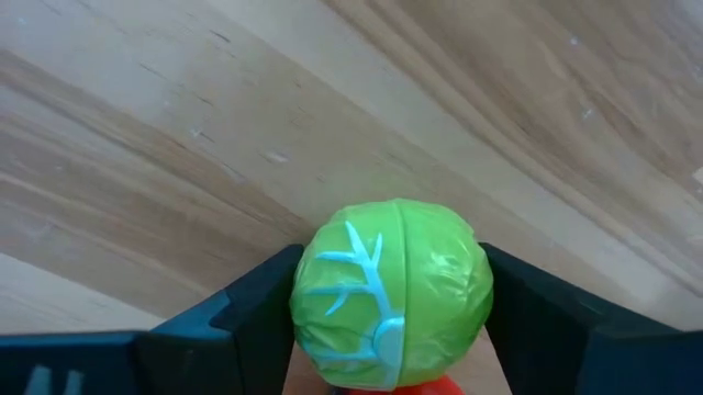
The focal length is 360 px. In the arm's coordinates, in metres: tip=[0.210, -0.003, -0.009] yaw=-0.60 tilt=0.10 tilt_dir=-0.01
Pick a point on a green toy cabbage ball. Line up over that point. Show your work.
Green toy cabbage ball: at (391, 300)
Spot straight below the gripper: (394, 259)
Offset right in the image ≈ -0.006 m
Offset up in the image ≈ 0.007 m (as if seen from straight overhead; perspective puts the point's pixel below the landing spot)
Image right, in the arm's axes = (cos(yaw), sin(yaw)) = (cos(-0.60), sin(-0.60)) = (0.825, -0.565)
Image up, in the arm's axes = (-sin(yaw), cos(yaw)) = (0.565, 0.825)
Move = offset right · image right + offset up · image up = -0.006 · (0.825, -0.565) + 0.007 · (0.565, 0.825) = (-0.001, 0.009) m
Target = tip + move = (0.210, -0.003) + (-0.001, 0.009) = (0.209, 0.006) m
Distance to move = √((-0.001)² + 0.009²) = 0.009 m
Lined up before moving (within 0.02 m)? 0.009 < 0.02, so yes
